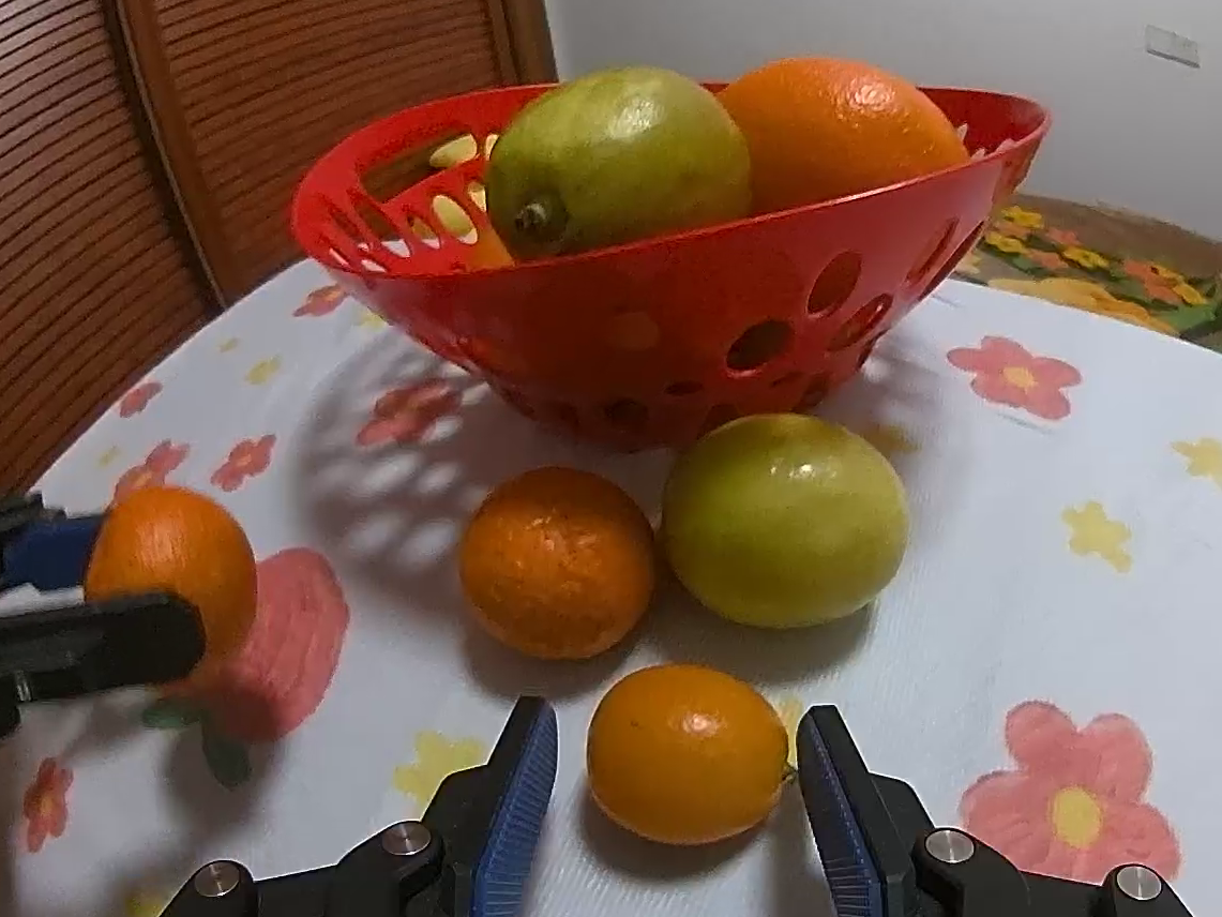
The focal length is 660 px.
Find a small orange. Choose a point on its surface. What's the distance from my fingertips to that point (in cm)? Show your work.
Where the fingertips would meet: at (681, 726), depth ≈ 12.9 cm
Small orange: at (687, 753), depth ≈ 11.0 cm
Ahead = object depth − fingertip depth = 11.0 − 12.9 = -1.9 cm
Right of the fingertips ≈ 0.1 cm
Down from the fingertips ≈ 0.0 cm
Straight-line distance = √(ahead² + right² + down²) = √((-1.9)² + 0.1² + 0.0²) = 1.9 cm
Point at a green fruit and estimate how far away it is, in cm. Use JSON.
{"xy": [785, 521], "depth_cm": 13.0}
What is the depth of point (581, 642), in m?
0.143
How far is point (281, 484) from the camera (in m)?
0.224
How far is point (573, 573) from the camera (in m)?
0.137
